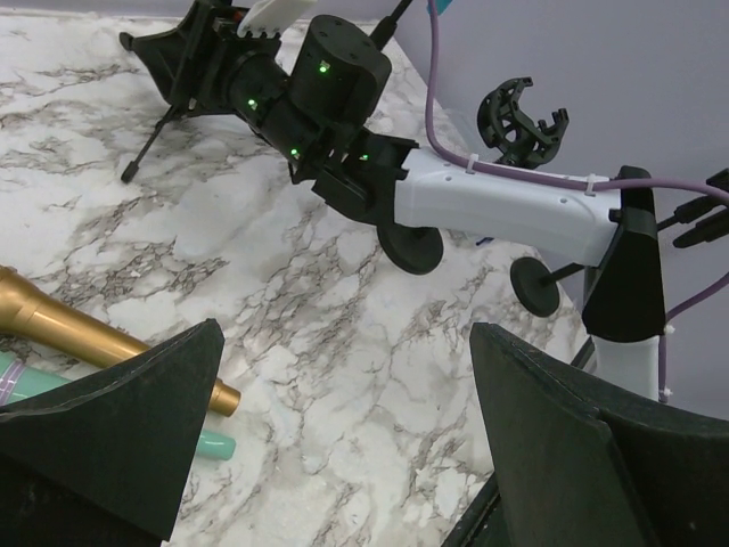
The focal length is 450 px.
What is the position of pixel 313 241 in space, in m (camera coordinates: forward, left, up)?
(0.546, 0.066, 0.046)

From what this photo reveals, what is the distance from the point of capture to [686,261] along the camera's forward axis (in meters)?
0.717

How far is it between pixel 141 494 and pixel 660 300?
372mm

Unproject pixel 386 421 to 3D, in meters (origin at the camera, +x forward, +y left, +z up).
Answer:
(0.499, -0.021, -0.159)

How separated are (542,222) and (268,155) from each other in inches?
13.95

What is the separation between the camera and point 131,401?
90 millimetres

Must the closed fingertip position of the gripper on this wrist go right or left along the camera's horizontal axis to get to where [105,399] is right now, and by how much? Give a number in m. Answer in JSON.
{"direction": "left", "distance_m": 0.043}

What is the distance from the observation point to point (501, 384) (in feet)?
0.386

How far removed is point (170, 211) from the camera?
0.459m

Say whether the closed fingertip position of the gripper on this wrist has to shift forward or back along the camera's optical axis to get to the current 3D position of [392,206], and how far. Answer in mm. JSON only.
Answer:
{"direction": "forward", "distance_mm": 243}

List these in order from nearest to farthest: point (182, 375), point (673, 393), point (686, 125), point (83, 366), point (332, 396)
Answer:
point (182, 375)
point (83, 366)
point (332, 396)
point (686, 125)
point (673, 393)

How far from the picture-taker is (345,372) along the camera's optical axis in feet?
1.625

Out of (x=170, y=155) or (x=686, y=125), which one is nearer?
(x=170, y=155)

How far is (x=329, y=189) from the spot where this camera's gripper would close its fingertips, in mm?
260

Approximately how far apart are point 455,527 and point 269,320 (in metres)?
0.307

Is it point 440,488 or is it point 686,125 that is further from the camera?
point 686,125

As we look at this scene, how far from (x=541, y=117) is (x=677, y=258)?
0.324 meters

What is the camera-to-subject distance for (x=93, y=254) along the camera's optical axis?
1.313ft

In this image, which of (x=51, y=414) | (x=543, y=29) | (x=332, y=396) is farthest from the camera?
(x=543, y=29)

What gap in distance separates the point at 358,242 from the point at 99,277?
0.300 meters

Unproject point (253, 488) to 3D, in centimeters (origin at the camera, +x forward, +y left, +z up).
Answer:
(39.4, 10.2, -18.6)

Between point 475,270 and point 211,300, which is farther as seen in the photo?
point 475,270

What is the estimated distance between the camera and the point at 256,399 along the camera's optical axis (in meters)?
0.428

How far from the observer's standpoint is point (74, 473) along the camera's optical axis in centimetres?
7.2

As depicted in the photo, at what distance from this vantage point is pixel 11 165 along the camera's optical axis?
1.289 feet

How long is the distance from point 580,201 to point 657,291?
91 mm

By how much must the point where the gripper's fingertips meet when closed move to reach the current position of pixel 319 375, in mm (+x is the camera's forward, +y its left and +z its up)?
(327, 45, -84)
